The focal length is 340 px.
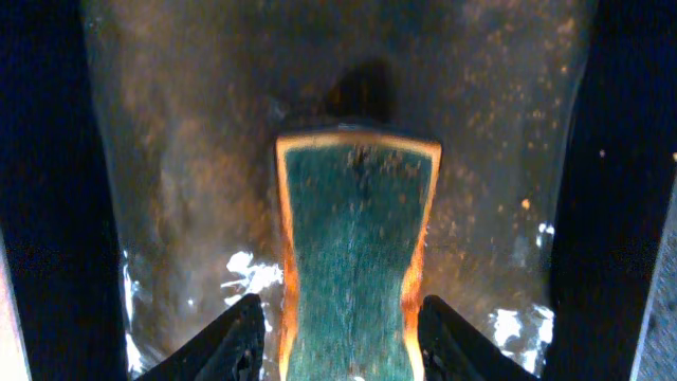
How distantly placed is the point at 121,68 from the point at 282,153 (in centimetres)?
7.3

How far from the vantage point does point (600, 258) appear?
116 mm

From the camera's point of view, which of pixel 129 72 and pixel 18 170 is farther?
pixel 129 72

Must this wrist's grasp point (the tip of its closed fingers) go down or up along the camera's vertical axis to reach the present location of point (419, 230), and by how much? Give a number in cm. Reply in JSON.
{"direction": "up", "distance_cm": 2.2}

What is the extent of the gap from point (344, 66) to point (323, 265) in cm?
7.0

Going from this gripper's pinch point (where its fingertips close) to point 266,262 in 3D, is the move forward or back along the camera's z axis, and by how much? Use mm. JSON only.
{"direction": "forward", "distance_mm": 43}

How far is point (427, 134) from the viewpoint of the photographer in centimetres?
12.8

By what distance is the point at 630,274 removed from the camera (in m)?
0.106

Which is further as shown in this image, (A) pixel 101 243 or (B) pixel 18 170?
(A) pixel 101 243

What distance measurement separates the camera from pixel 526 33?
0.121m

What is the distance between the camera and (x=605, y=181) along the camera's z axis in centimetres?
11.4

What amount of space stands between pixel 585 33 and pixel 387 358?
0.131 meters

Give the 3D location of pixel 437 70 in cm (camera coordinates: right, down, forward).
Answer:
(3.5, -4.3, 12.3)

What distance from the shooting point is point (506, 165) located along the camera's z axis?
13.0 centimetres

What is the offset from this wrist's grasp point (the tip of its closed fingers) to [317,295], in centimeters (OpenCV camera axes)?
(-0.7, 0.1, 1.7)

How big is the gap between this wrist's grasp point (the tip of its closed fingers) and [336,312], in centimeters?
2.0

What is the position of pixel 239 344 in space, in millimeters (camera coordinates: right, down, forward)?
(-22, 34, 75)

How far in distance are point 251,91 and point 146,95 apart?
0.126 feet

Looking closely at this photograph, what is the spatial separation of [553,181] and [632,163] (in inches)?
1.10

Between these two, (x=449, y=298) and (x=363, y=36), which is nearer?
(x=363, y=36)

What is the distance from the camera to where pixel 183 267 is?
0.138 m

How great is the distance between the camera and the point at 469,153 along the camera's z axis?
0.129 m

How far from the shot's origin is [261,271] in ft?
0.455

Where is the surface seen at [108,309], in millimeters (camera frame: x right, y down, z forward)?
(-92, 47, 135)

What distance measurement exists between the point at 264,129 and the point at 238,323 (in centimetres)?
7.4
